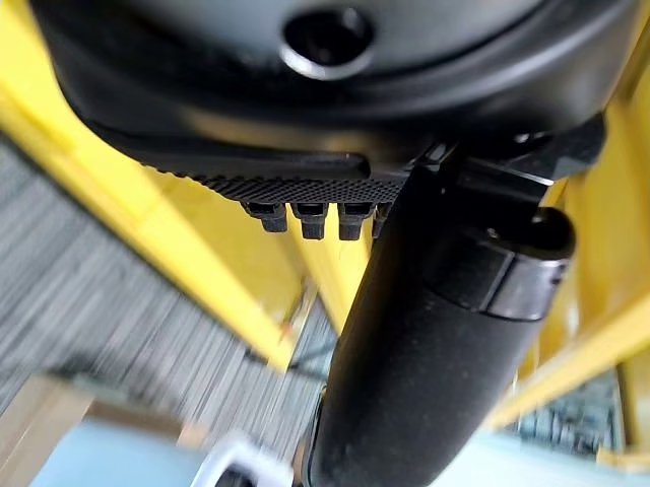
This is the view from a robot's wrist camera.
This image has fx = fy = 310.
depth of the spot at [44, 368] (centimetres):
61.4
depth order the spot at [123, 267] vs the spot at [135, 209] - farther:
spot at [123, 267]
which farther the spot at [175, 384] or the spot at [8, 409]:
spot at [175, 384]
